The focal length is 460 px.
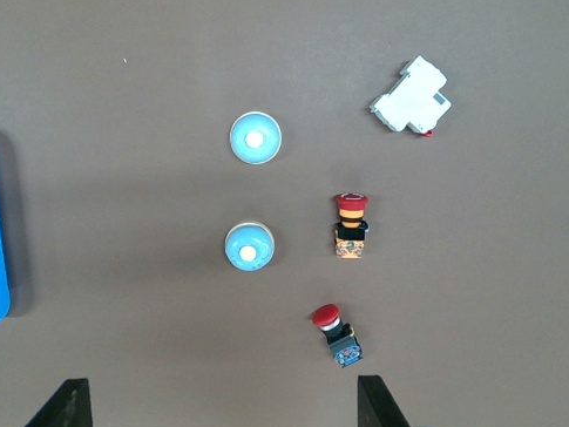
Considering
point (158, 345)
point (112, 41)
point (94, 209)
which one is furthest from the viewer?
point (158, 345)

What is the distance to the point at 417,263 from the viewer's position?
600 millimetres

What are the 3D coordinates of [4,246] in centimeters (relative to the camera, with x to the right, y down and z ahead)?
(-38.5, 4.6, 59.4)

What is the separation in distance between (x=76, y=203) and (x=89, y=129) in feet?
0.326

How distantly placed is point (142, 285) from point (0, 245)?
189 millimetres

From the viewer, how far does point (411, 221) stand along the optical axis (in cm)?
58.9

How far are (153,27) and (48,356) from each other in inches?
18.79

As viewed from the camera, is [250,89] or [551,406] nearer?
[250,89]

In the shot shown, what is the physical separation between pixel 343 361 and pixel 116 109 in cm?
43.6

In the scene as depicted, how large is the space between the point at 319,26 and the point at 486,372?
19.88 inches

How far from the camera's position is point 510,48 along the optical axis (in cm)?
54.6

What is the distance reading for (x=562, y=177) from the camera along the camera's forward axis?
577mm

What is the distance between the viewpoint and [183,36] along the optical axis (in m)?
0.542

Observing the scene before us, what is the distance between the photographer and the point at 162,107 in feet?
1.833

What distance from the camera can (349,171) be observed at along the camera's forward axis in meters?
0.576

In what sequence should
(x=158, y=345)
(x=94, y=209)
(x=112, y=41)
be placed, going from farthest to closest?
(x=158, y=345)
(x=94, y=209)
(x=112, y=41)

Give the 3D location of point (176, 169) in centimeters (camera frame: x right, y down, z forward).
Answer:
(-13.9, -5.6, 57.5)

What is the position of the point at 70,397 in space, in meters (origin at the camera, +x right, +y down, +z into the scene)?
(-0.063, 0.055, 0.129)

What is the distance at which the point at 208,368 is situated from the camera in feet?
2.077

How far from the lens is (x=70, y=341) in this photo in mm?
625

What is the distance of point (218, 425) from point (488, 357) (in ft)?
1.280

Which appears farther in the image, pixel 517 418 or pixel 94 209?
pixel 517 418
